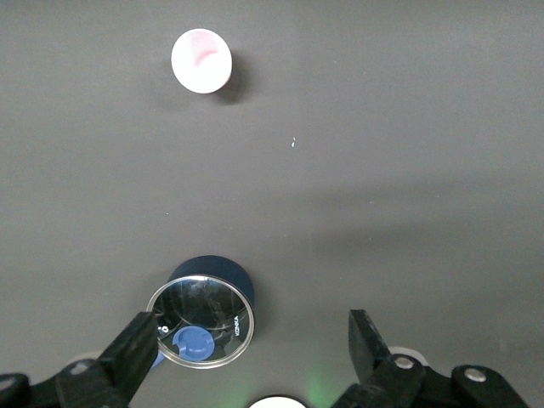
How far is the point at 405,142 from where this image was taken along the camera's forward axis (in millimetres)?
525

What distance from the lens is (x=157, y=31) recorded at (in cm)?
47.8

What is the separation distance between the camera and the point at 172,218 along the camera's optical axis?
0.559 m

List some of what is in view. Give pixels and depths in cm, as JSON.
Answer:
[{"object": "dark blue pot", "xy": [206, 310], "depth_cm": 51.8}, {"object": "pink cup", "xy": [201, 62], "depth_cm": 46.8}]

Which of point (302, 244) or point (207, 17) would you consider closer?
point (207, 17)

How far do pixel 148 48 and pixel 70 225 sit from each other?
0.323 metres

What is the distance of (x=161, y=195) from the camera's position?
0.548 metres

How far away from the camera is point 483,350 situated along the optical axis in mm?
638

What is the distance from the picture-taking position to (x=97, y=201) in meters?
0.550

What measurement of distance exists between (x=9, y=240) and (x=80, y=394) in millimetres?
631

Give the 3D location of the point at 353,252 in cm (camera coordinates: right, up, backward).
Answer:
(13.8, -7.8, -57.9)

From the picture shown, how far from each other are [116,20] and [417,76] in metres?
0.452

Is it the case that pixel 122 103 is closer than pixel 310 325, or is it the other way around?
pixel 122 103

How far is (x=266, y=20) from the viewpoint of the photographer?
0.474 metres

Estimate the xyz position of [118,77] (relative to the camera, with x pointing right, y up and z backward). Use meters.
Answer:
(-0.237, 0.196, -0.495)

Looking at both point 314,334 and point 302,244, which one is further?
point 314,334

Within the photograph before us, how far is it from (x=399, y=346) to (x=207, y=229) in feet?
1.411

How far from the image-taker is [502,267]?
1.931 ft
